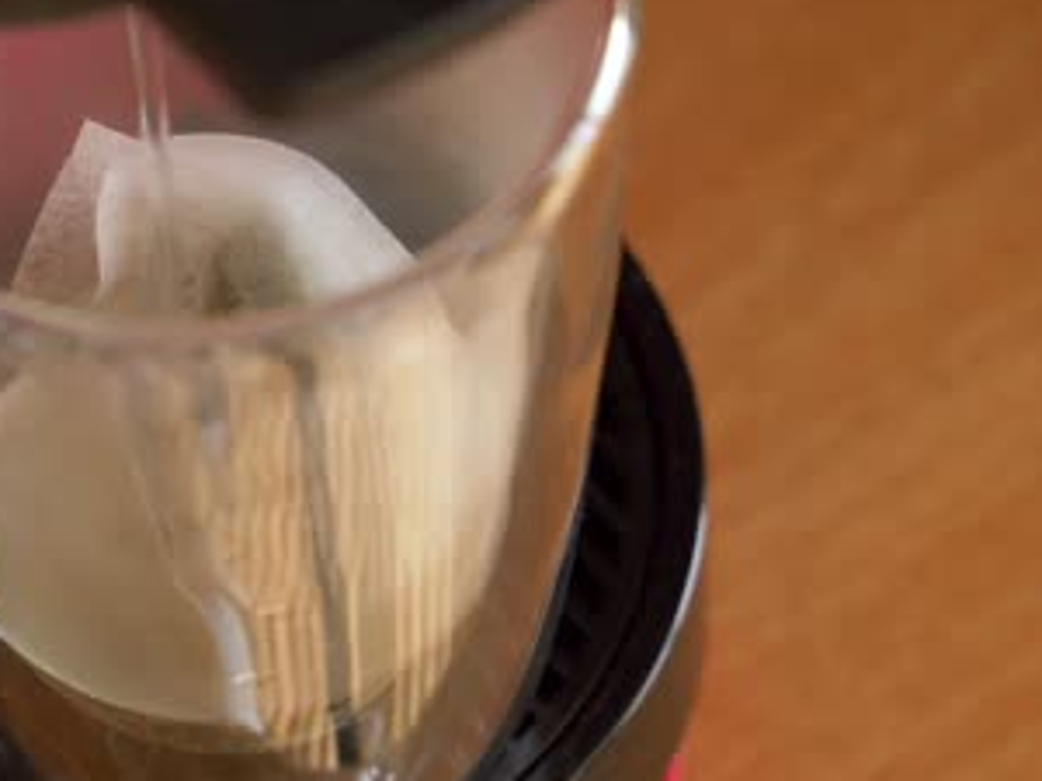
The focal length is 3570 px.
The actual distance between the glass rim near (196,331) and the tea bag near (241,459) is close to 2.3cm.
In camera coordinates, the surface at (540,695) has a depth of 37.8cm.
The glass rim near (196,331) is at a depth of 30.6cm.
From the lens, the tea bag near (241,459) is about 32.5cm away.
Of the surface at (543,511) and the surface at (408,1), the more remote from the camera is the surface at (543,511).
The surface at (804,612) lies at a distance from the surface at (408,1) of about 17.5cm.
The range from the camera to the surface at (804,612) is 43.5cm.
